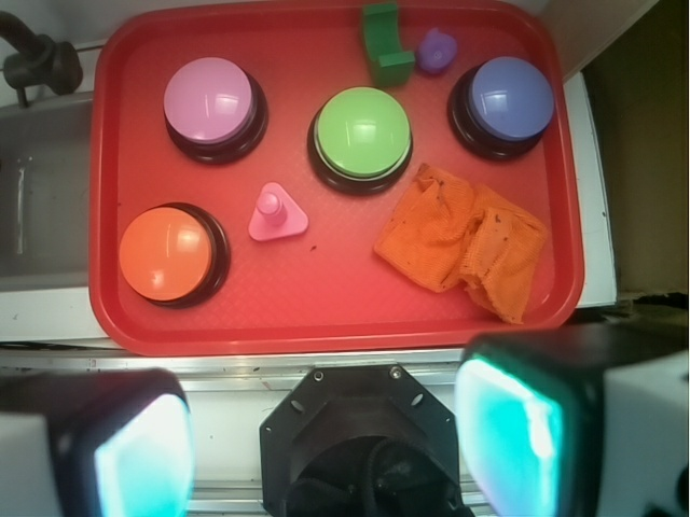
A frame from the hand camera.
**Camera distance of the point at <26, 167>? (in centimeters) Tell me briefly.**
The range from the camera to the point at <26, 167> is 32.3 cm.

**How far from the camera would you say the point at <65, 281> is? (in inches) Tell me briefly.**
The camera sees the point at <65, 281> at a depth of 12.4 in.

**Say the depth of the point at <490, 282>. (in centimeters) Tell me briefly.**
Looking through the camera, the point at <490, 282> is about 26.5 cm away.

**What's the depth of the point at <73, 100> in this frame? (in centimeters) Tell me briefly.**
From the lens, the point at <73, 100> is about 32.5 cm away.

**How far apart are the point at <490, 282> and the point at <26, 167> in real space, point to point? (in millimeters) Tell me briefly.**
The distance from the point at <490, 282> to the point at <26, 167> is 435 mm.

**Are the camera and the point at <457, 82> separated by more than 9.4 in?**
Yes.

